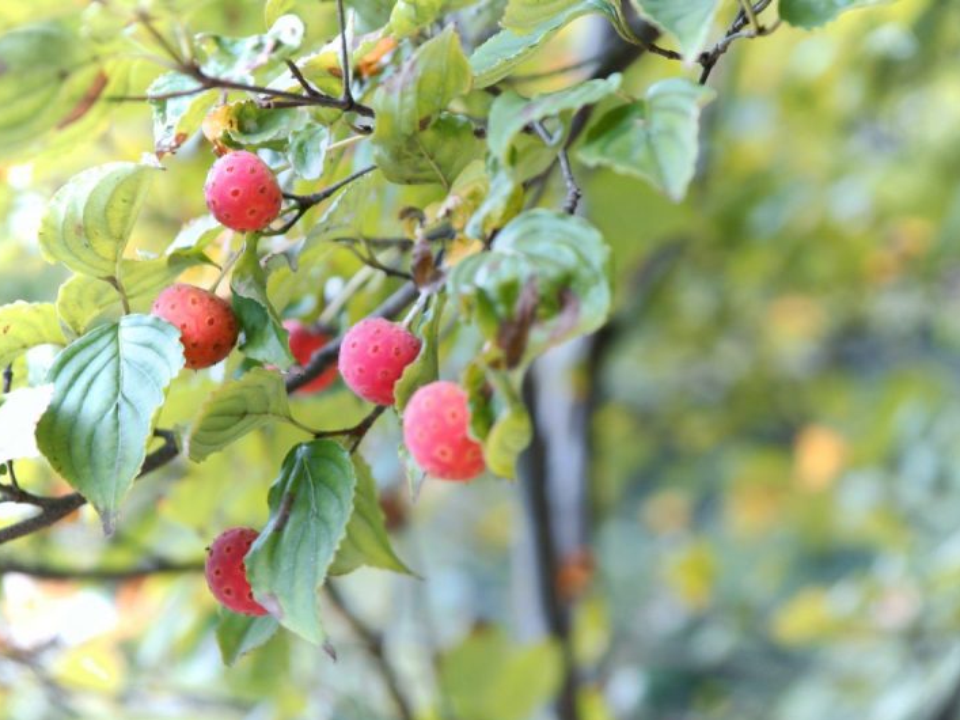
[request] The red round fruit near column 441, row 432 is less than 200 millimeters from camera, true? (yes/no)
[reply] No
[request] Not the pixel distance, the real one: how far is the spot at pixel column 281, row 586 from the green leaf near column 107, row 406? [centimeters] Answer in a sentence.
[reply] Going straight from the spot at pixel column 281, row 586 to the green leaf near column 107, row 406 covers 6.2 centimeters.
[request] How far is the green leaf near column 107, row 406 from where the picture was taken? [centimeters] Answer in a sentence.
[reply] From the viewpoint of this photo, the green leaf near column 107, row 406 is 43.7 centimeters away.
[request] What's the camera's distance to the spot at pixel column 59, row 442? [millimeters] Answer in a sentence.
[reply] Looking through the camera, the spot at pixel column 59, row 442 is about 436 millimeters away.
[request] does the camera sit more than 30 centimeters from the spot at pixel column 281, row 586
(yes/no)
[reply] Yes
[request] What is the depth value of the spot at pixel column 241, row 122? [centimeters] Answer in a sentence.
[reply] The range from the camera to the spot at pixel column 241, row 122 is 46.2 centimeters.
